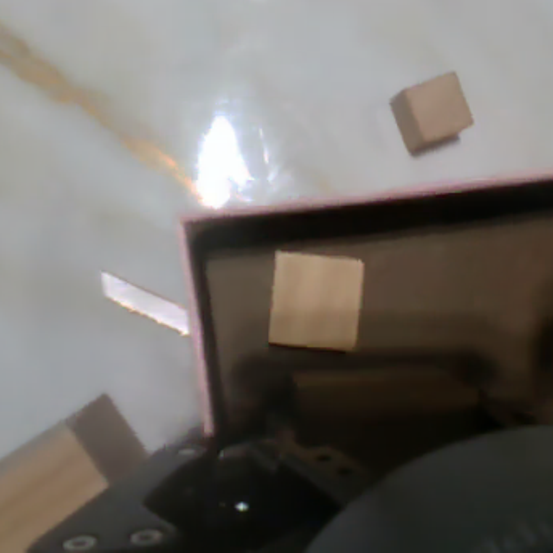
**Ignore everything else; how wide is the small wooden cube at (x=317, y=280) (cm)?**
2.9 centimeters

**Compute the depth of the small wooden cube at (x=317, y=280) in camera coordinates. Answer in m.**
0.231 meters

